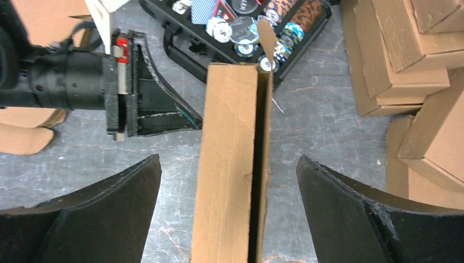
Q: If I wanted my jaws lined up with the cardboard at pixel 389,84, how far would I slide sideways (cm)?
A: right 24.4
Q: If I wanted my jaws lined up with the paper box at pixel 439,13, how far would I slide sideways (cm)?
A: right 26.2
Q: How far must the end effector move forward until its tips are level with the paper box at pixel 439,13 (cm)? Digits only.
A: 21.9
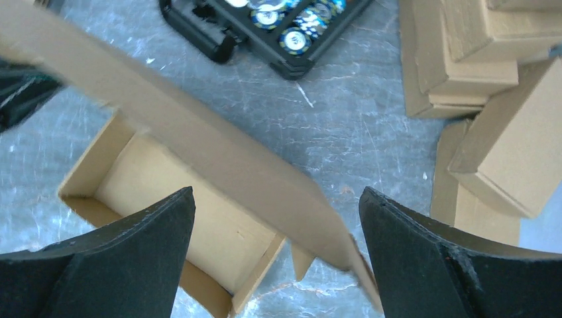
Q: If I wanted my jaws lined up with the cardboard at pixel 506,167, how far would I slide sideways (cm)?
A: right 26.7
Q: If I wanted my jaws lined up with the paper box at pixel 234,169, how far would I slide sideways (cm)?
A: left 2.1
Q: How far must the end effector move forward until its tips are level with the paper box at pixel 234,169 (cm)? Digits only.
A: 0.7
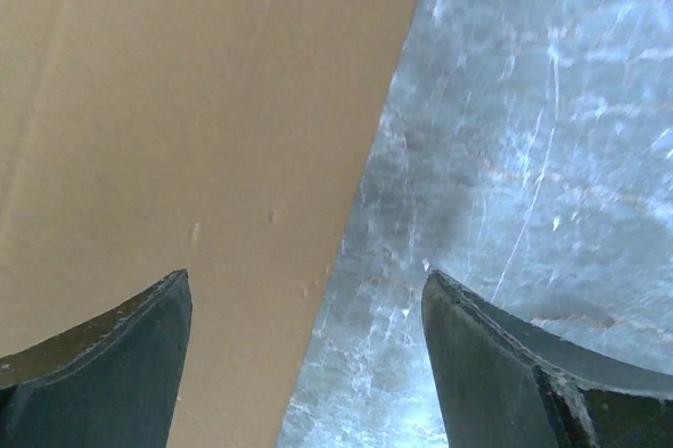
Q: If I wanted my jaws lined up with the cardboard at pixel 106,106, how far would I slide sideways (cm)?
A: left 5.7
Q: How far must the end effector move forward until its tips are level with the cardboard at pixel 106,106 (cm)? Digits only.
A: 3.4
